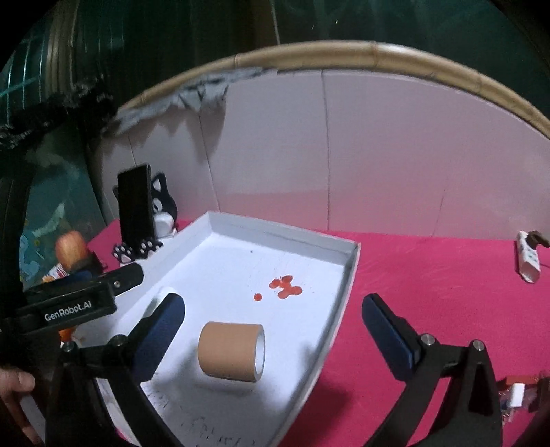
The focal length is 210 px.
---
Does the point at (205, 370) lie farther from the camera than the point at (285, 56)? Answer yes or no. No
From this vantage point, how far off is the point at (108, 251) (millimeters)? Around 353 mm
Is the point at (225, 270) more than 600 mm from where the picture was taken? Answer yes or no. No
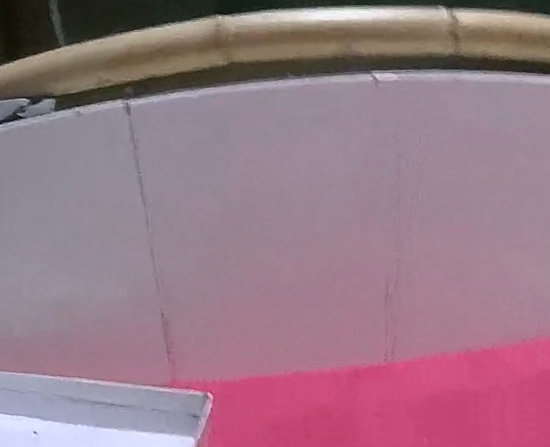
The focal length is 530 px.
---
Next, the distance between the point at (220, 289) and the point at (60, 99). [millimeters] Around 215 mm
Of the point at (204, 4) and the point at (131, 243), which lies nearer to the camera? The point at (131, 243)
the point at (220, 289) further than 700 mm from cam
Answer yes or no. No
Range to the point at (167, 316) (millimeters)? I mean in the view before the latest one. Around 88 mm
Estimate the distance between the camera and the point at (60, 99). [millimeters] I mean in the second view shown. Around 422 mm
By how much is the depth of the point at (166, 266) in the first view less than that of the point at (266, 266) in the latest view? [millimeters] 146 mm
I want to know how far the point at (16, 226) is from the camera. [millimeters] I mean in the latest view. Around 409 mm
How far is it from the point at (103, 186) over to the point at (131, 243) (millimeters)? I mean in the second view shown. Around 53 mm
